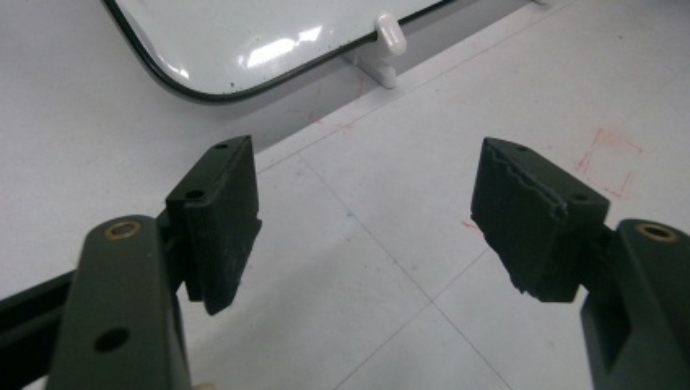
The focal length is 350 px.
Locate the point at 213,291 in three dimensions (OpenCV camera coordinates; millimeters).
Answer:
(-31, 23, 82)

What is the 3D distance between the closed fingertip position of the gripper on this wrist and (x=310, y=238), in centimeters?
5.3

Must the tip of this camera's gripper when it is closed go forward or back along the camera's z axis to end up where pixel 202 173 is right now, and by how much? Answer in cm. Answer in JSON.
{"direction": "back", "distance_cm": 2.1}

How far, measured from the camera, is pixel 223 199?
8.2cm

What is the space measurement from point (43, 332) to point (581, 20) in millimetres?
350

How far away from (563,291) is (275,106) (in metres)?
0.16

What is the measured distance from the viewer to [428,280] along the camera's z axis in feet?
0.48

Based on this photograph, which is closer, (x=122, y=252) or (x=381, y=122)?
(x=122, y=252)

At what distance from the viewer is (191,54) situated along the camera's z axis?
0.14 m

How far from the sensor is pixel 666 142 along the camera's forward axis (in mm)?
205

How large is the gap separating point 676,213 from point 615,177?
3.1 cm

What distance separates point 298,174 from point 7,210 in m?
0.12

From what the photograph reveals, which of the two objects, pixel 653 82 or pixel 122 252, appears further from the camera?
pixel 653 82

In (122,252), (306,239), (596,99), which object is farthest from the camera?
(596,99)

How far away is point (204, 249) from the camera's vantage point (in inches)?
3.07

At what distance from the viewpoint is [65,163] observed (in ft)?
0.53

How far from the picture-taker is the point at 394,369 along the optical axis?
125 millimetres

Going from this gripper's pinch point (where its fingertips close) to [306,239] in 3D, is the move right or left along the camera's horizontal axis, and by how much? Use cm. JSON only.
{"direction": "left", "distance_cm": 2.1}

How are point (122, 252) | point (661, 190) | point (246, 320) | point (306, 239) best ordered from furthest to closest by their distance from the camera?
point (661, 190)
point (306, 239)
point (246, 320)
point (122, 252)

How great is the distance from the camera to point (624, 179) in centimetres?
18.6

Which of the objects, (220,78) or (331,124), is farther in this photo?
(331,124)

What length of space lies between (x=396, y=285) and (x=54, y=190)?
15.3 centimetres

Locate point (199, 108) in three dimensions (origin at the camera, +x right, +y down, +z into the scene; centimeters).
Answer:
(-7.7, -4.6, 18.7)

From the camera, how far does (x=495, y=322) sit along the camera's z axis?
5.43 inches

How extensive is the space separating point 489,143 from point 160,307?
90mm

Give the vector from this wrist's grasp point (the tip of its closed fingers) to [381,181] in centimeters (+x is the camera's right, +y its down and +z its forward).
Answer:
(1.3, -0.2, 6.3)

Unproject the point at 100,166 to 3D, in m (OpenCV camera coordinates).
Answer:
(-0.114, -0.013, 0.163)
